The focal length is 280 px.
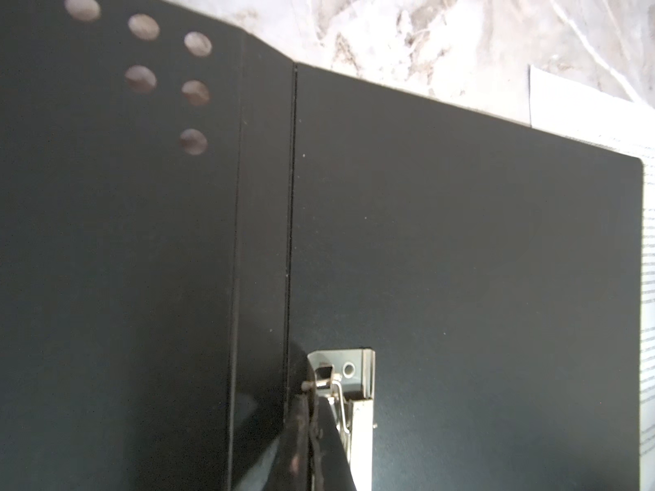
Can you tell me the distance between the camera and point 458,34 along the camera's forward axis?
0.150 m

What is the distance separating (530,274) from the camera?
0.155 metres

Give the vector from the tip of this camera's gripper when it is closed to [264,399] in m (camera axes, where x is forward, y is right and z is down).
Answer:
(0.003, -0.017, -0.004)

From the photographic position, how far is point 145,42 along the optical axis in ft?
0.278

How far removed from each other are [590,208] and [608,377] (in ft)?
0.329

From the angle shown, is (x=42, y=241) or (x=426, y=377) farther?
(x=426, y=377)

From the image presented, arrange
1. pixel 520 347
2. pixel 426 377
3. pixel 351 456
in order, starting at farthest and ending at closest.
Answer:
pixel 520 347 > pixel 426 377 > pixel 351 456

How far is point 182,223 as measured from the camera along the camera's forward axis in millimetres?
86

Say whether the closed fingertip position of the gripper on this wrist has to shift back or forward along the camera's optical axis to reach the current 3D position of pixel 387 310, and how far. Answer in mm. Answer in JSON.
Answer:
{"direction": "forward", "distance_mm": 25}

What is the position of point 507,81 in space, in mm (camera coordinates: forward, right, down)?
(163, 100, -86)

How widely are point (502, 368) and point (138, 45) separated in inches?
7.69

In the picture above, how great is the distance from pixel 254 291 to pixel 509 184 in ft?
0.470

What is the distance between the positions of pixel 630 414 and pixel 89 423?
29.5 centimetres

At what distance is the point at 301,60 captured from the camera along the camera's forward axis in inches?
4.39

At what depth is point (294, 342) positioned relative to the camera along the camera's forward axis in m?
0.100

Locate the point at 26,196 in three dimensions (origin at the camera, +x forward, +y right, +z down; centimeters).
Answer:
(7.1, -8.1, -1.2)

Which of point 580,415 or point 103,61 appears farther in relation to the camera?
point 580,415

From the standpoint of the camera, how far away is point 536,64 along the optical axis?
0.176m

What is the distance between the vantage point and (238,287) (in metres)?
0.092

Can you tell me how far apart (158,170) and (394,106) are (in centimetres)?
9.9

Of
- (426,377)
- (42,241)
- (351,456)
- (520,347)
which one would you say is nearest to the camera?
(42,241)

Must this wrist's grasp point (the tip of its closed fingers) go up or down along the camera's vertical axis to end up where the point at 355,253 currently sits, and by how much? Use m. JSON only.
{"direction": "up", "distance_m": 0.052}

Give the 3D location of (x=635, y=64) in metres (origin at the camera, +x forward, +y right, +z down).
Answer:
(0.228, 0.233, -0.128)

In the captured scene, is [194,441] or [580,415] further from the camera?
[580,415]

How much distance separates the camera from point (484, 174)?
0.147 metres

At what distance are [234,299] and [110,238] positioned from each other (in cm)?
4.0

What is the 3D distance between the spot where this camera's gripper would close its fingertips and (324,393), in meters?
0.010
